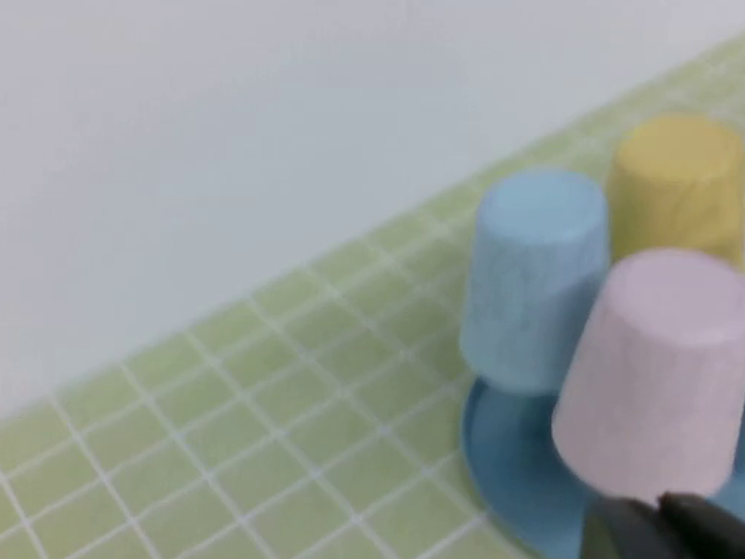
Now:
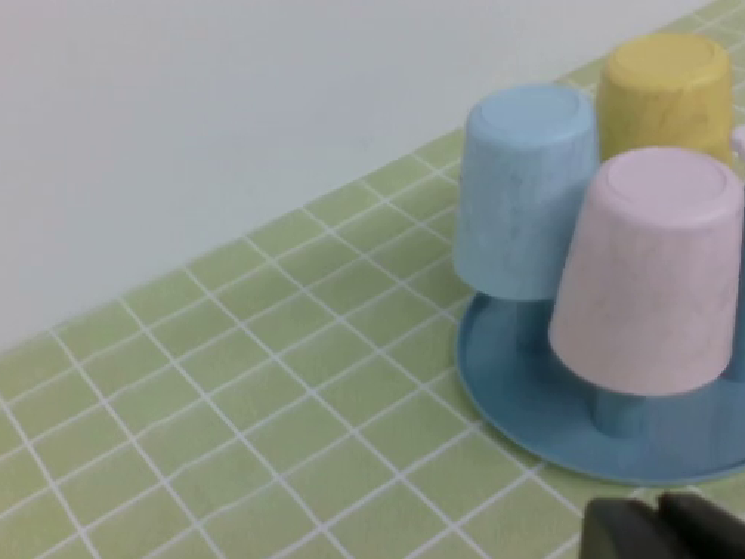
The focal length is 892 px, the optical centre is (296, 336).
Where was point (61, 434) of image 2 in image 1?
[59, 512]
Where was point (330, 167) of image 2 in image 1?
[334, 226]
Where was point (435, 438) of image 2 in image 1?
[440, 529]
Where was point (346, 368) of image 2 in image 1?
[350, 447]
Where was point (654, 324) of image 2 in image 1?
[665, 436]
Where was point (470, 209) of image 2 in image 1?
[478, 301]
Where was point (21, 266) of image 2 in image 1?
[20, 335]
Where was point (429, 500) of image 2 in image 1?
out of view
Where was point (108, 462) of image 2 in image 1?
[106, 545]
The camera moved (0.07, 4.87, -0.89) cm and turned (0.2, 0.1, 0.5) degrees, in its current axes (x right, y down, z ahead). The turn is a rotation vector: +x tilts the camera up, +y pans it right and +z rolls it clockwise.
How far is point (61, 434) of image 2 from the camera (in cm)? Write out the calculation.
In image 1: (59, 512)
Lens distortion: small
Without the rotation = (59, 512) rotated by (-0.2, -0.1, -0.5) degrees = (59, 517)
Shift in y = 517 - 434 = 83 px
Pixels from centre = 517 - 336 = 181 px
Depth = (focal length · move down - pixels from centre · move ahead) / shift = (892 · 4.87 - 181 · (-0.89)) / 83 = (4344.04 - (-161.09)) / 83 = 4505.13 / 83 = 54.3 cm
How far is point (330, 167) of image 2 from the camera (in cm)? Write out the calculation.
In image 1: (334, 226)
Lens distortion: small
Without the rotation = (334, 226) rotated by (-0.2, -0.1, -0.5) degrees = (331, 229)
Shift in y = 229 - 167 = 62 px
Pixels from centre = 229 - 336 = -107 px
Depth = (focal length · move down - pixels from centre · move ahead) / shift = (892 · 4.87 - (-107) · (-0.89)) / 62 = (4344.04 - 95.23) / 62 = 4248.81 / 62 = 68.5 cm
